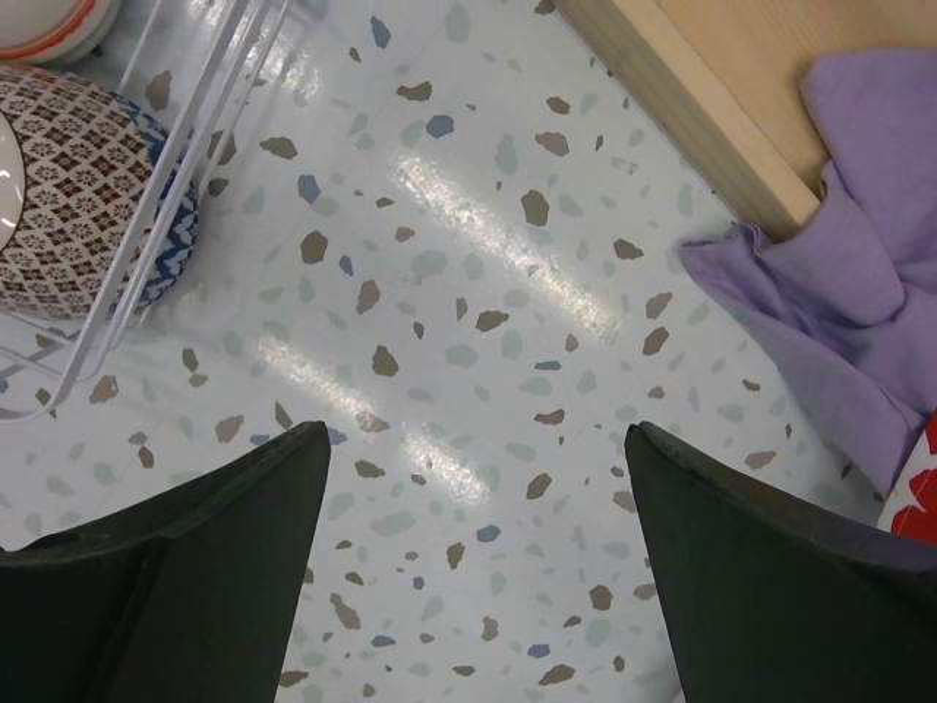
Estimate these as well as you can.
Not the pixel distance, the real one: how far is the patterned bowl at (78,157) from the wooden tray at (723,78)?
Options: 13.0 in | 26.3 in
13.0 in
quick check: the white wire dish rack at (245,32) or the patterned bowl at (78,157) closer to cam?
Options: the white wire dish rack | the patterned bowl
the patterned bowl
